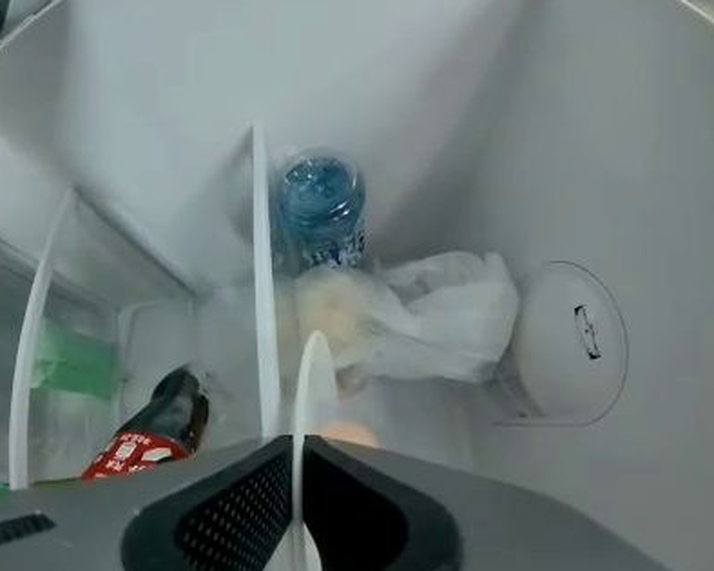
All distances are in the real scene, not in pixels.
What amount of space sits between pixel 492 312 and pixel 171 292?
456 mm

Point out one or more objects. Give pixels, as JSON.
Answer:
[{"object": "plate", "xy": [303, 379]}]

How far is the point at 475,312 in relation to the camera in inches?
8.52

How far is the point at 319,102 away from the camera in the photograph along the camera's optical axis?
200 millimetres

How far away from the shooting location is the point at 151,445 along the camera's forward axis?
0.511 ft

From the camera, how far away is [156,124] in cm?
16.7

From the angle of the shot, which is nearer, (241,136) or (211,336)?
(241,136)

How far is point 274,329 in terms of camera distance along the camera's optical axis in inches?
5.38

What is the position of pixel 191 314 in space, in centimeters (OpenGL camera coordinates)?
(-27.7, -4.6, -40.2)

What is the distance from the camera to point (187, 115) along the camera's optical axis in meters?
0.172

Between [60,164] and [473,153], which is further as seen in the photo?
[473,153]

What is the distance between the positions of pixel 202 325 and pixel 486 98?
47.3cm

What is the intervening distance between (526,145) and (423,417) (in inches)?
13.41

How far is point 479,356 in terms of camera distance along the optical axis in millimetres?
216

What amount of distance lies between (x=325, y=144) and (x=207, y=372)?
1.029 ft

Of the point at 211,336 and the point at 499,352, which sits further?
the point at 211,336

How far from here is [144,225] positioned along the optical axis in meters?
0.254

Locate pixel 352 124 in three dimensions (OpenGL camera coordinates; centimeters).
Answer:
(0.0, 14.1, -22.6)
